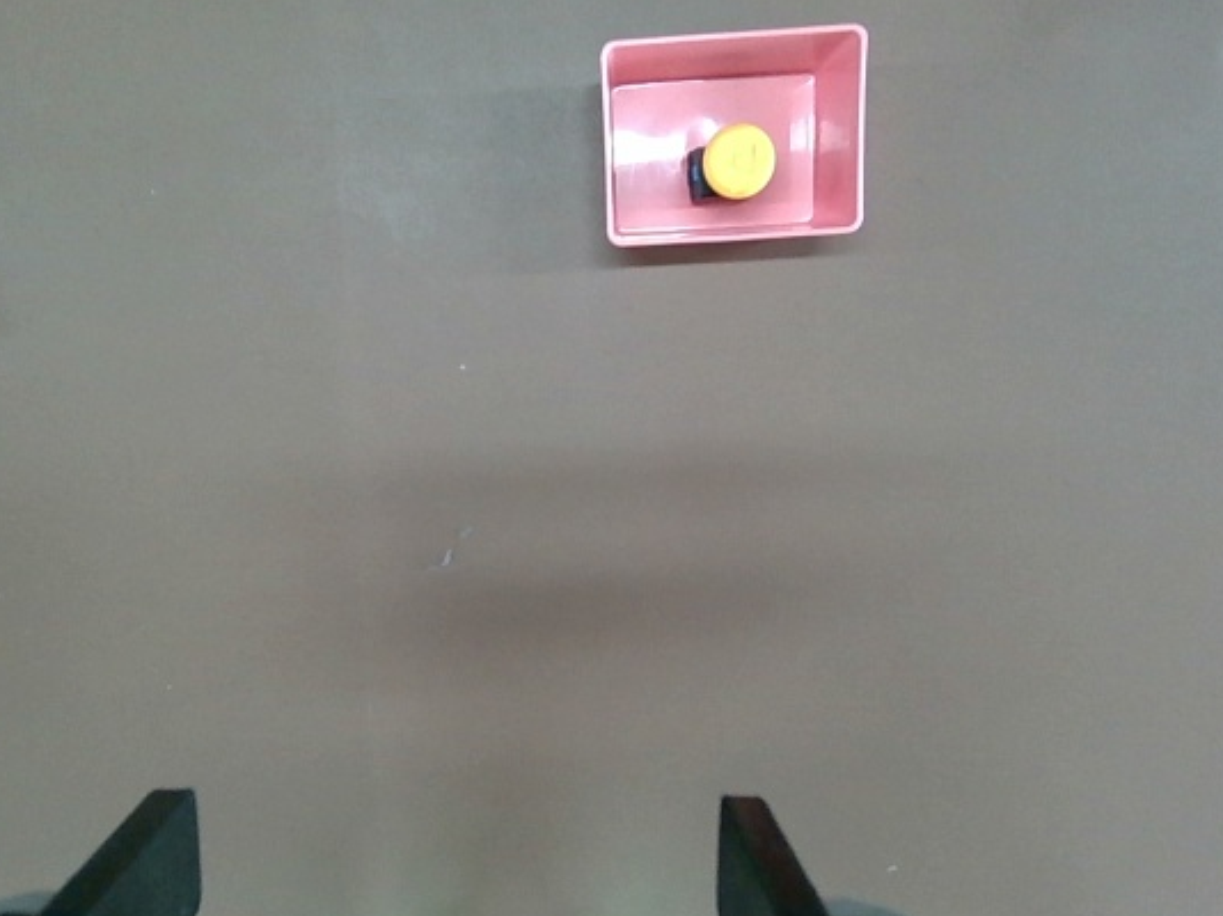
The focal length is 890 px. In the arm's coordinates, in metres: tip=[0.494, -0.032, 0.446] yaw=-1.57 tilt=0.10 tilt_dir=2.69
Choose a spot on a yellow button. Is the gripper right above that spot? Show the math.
Yellow button: pixel (740, 149)
Spot straight below the gripper: (532, 446)
Offset right in the picture: about 0.119 m
Offset up in the picture: about 0.177 m
Picture right, in the arm's axes = (cos(yaw), sin(yaw)) = (cos(-1.57), sin(-1.57)) = (0.001, -1.000)
Picture up, in the arm's axes = (-sin(yaw), cos(yaw)) = (1.000, 0.001)
Move = offset right * picture right + offset up * picture up = 0.119 * (0.001, -1.000) + 0.177 * (1.000, 0.001) = (0.177, -0.119) m
Goal = tip + move = (0.494, -0.032) + (0.177, -0.119) = (0.671, -0.151) m
Distance to move = sqrt(0.177^2 + (-0.119)^2) = 0.213 m
Lined up (within 0.02 m)? 0.213 >= 0.02, so no
